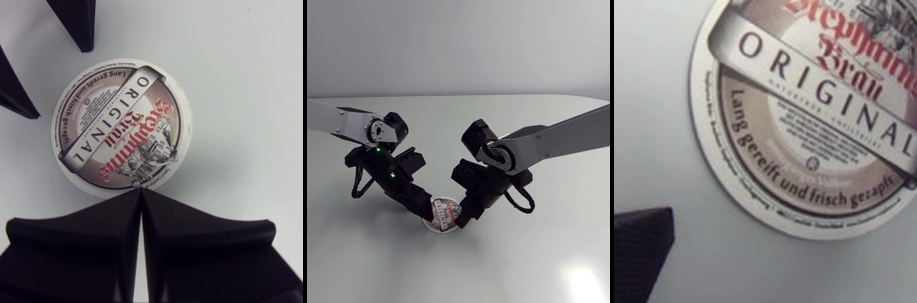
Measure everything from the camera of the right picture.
Q1. How far apart are the spot at pixel column 633, row 19 and the coaster located at column 819, row 102 in real space, point to point? Reply in plain English.
A1. Between the spot at pixel column 633, row 19 and the coaster located at column 819, row 102, the distance is 6.5 cm.

Q2. I want to know how far the spot at pixel column 620, row 33 is from the spot at pixel column 852, row 234. Reply in plain English.
A2. The 3D distance between the spot at pixel column 620, row 33 and the spot at pixel column 852, row 234 comes to 10.1 cm.

Q3. Which has the larger distance to the camera, the spot at pixel column 620, row 33 or the spot at pixel column 912, row 17? Reply in plain English.
A3. From the camera's viewpoint, the farther of the spot at pixel column 620, row 33 and the spot at pixel column 912, row 17 is the spot at pixel column 912, row 17.

Q4. I'm checking: the coaster located at column 819, row 102 further than 30 cm from the camera?
A4. nope

Q5. Depth of the spot at pixel column 633, row 19 from the viewer? Reply in plain English.
A5. From the lens, the spot at pixel column 633, row 19 is about 11.2 cm away.

Q6. Let me know the depth of the spot at pixel column 789, row 240. Reply in plain English.
A6. The camera is separated from the spot at pixel column 789, row 240 by 13.3 cm.

Q7. Find the depth of the spot at pixel column 727, row 232. Reply in plain English.
A7. Along the camera's viewing axis, the spot at pixel column 727, row 232 is 12.6 cm out.

